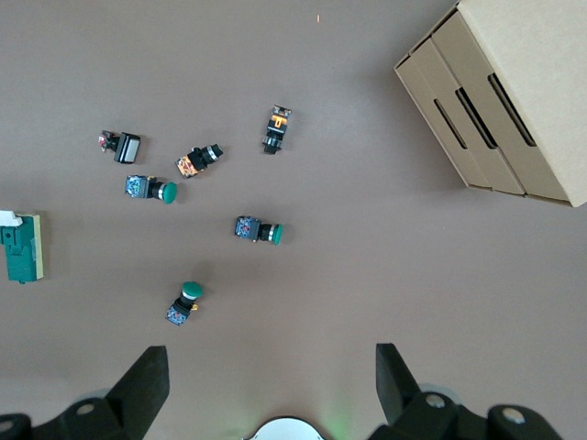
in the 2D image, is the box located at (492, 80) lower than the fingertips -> no
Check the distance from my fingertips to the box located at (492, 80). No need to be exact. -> ~36 centimetres
